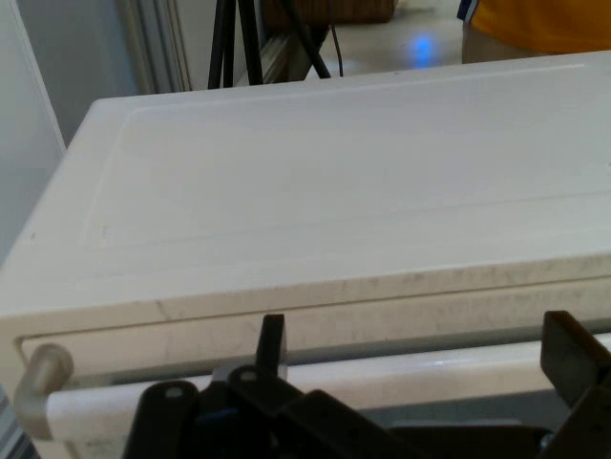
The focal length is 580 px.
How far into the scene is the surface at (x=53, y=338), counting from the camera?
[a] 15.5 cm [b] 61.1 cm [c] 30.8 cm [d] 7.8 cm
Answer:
[c]
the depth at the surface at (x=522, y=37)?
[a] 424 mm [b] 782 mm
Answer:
[b]
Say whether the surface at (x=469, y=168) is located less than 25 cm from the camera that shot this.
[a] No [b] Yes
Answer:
[a]
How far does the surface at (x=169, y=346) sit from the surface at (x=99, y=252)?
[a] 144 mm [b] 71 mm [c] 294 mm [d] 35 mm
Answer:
[b]
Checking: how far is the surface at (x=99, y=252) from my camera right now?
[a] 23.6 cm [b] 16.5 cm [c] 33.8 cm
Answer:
[c]
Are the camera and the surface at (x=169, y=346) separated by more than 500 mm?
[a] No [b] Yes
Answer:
[a]
